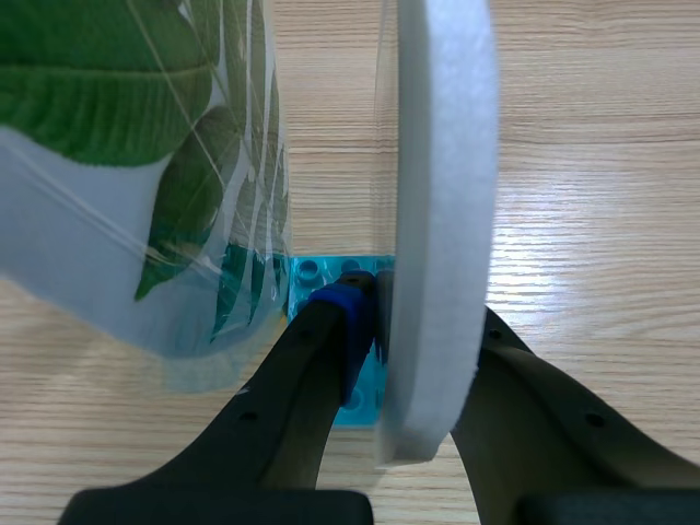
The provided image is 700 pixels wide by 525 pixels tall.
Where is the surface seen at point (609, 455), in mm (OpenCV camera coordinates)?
(40, 29, 67)

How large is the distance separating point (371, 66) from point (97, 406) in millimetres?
213

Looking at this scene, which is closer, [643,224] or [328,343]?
[328,343]

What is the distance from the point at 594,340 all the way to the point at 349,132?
0.148 meters

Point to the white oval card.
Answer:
(436, 219)

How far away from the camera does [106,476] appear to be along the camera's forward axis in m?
0.162

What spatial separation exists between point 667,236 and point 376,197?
13.2 cm

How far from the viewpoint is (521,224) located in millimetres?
196

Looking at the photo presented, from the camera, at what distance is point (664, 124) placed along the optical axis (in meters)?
0.215

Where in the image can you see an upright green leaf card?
(143,163)

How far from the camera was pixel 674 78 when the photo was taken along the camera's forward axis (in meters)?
0.226

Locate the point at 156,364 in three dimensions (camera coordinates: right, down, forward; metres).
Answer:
(-0.082, 0.039, 0.178)

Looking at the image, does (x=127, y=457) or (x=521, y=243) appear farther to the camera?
(x=521, y=243)

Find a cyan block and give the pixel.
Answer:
(329, 269)

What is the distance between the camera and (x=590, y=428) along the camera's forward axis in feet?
0.243

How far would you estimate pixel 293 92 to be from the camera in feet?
0.762

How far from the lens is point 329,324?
0.114 m

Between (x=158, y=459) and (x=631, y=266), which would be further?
(x=631, y=266)

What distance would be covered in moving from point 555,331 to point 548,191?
68 millimetres

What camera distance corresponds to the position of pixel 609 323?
0.177 meters
